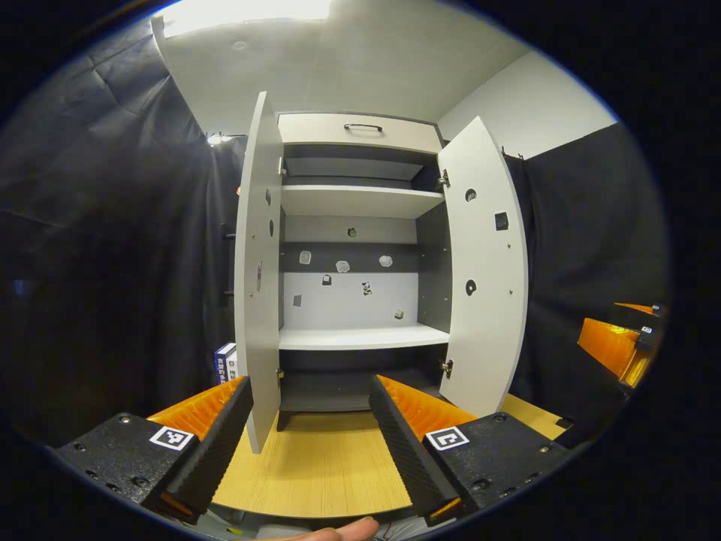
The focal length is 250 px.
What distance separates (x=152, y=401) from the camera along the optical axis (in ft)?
1.408

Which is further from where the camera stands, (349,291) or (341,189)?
(349,291)

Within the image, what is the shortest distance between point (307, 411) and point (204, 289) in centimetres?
68.3

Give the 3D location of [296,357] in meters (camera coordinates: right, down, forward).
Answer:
(-0.213, 0.346, 0.766)

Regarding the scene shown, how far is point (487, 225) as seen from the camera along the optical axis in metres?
0.431

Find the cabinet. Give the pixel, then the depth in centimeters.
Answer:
(357, 131), 56.0 centimeters

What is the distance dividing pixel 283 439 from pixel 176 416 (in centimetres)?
61.3

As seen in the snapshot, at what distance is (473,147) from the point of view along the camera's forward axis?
1.359 ft

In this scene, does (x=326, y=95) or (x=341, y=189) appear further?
(x=326, y=95)

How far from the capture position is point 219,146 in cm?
87.2

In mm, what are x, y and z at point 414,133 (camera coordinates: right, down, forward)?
(178, -443, 581)

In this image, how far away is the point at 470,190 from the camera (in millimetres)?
469

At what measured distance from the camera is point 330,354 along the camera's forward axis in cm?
78.9

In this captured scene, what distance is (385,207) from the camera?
0.713 metres

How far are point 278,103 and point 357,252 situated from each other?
1790 millimetres

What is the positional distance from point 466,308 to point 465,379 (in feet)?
0.614

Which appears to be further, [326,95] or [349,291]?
[326,95]

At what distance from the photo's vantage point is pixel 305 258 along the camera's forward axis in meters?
0.783
